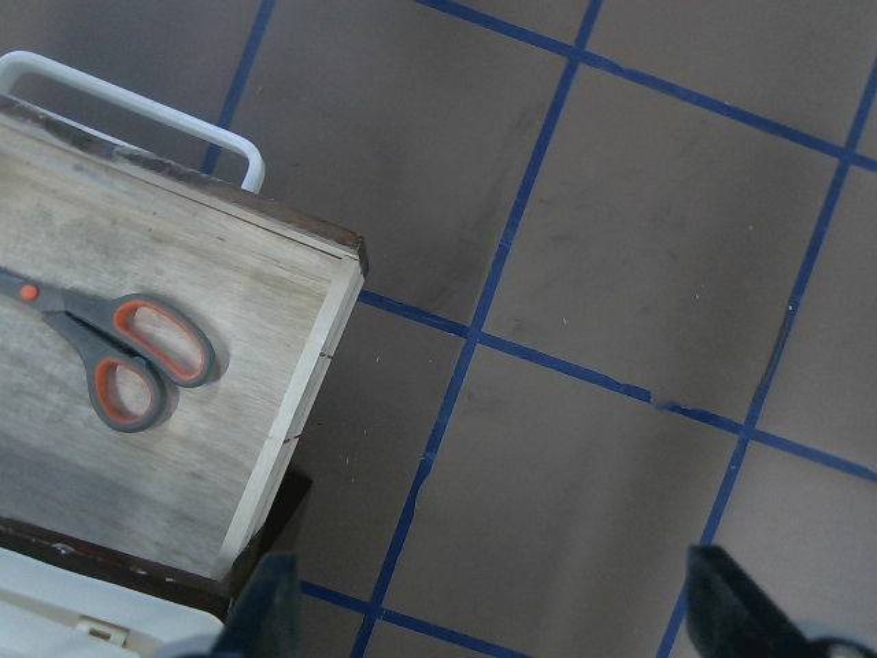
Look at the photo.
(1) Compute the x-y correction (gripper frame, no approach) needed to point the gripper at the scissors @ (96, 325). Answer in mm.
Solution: The alignment correction needed for the scissors @ (96, 325) in the gripper's frame is 223 mm to the left and 38 mm up.
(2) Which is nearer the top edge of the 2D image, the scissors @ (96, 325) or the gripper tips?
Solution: The scissors @ (96, 325) is closer to the top edge than the gripper tips.
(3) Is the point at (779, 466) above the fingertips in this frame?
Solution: Yes.
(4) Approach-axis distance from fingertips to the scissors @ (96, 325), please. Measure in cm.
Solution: The fingertips would draw level with the scissors @ (96, 325) after a forward move of 22.7 cm.
